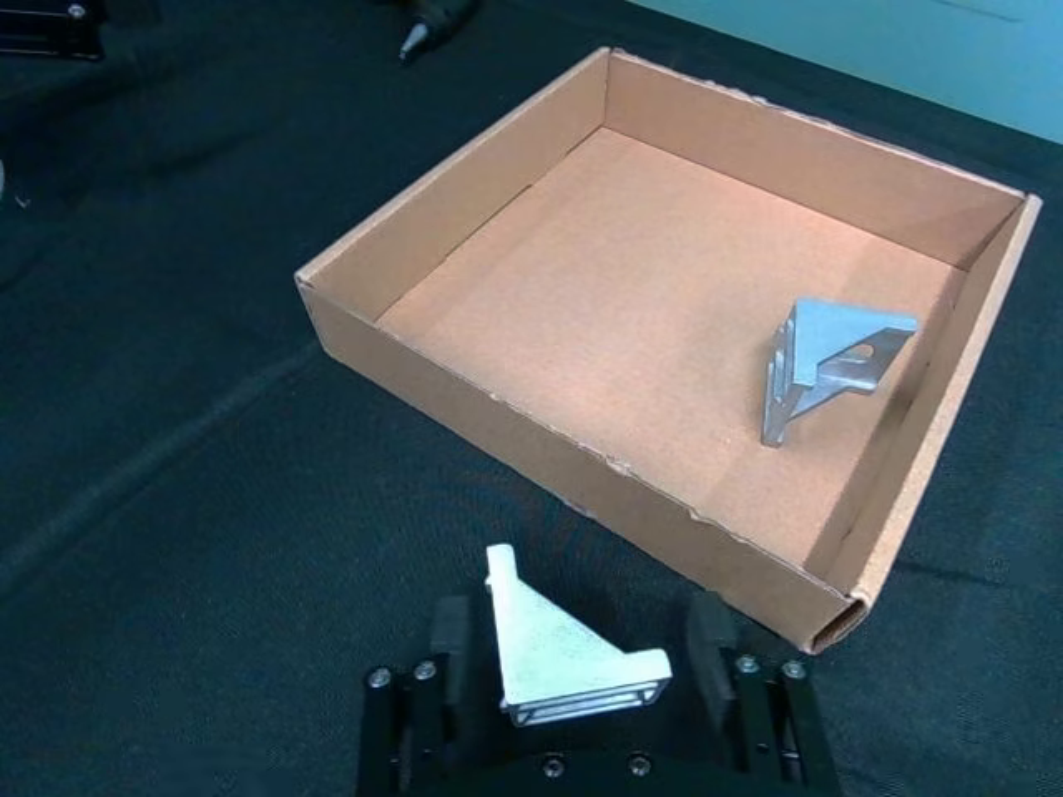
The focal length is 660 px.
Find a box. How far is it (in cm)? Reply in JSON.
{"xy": [573, 294], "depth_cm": 27.2}
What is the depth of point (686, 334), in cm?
25.9
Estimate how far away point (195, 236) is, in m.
0.294
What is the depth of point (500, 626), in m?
0.165
